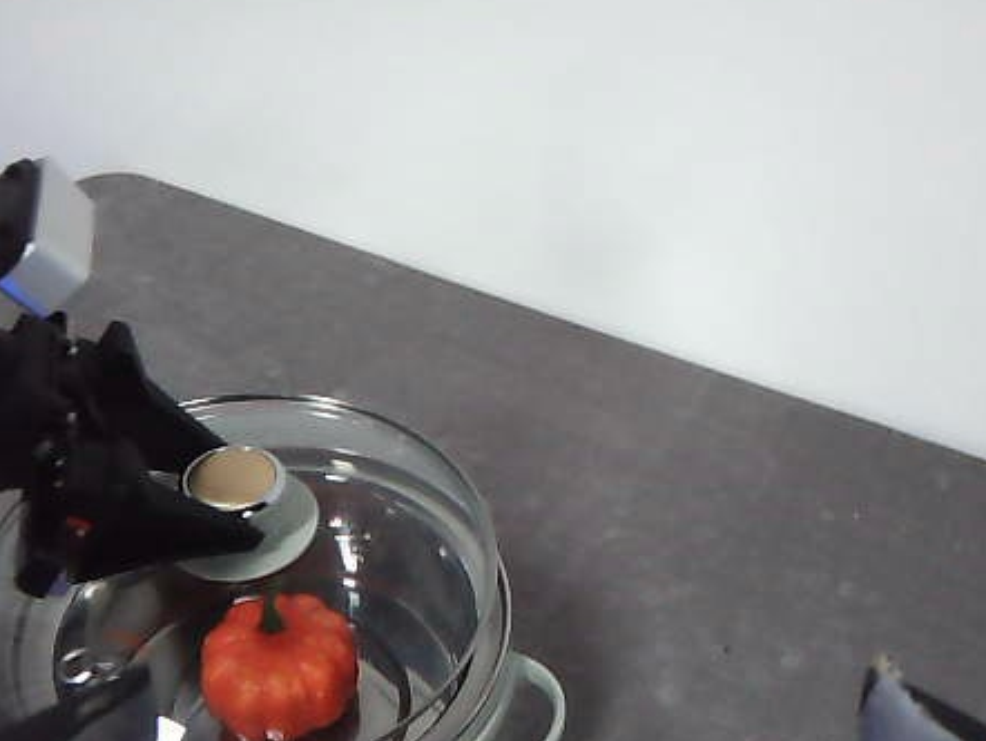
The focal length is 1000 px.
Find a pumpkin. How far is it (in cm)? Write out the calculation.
Location: (284, 663)
Opposite edges: (199, 670), (358, 670)
Span in pixels = 358 − 199 = 159 px
Real span ≈ 8.1 cm
Distance from the camera = focal length × real span ÷ span in pixels = 1000 × 8.1 ÷ 159 = 50.9 cm
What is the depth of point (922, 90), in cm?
66.2
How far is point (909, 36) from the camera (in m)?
0.64
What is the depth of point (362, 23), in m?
0.83
